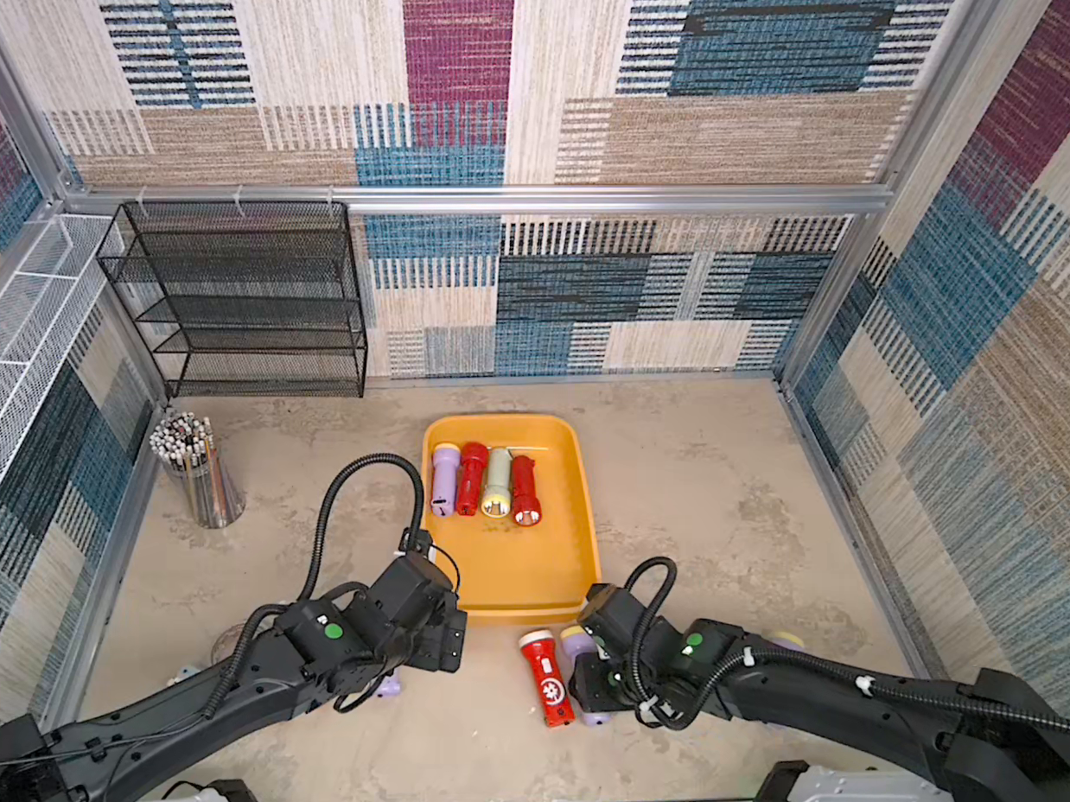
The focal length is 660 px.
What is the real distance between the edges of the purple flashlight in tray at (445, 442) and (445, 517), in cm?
13.1
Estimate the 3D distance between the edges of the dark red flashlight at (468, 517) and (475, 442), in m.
0.130
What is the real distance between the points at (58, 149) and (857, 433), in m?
1.278
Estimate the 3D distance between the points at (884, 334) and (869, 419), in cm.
13.4
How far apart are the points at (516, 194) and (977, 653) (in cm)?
87.1
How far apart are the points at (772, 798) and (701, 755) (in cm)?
15.7
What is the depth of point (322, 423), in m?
1.172
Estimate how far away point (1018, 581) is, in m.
0.767
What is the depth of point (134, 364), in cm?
117.7
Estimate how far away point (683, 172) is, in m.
0.957
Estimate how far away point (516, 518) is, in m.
1.002
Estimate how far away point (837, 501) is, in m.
1.109
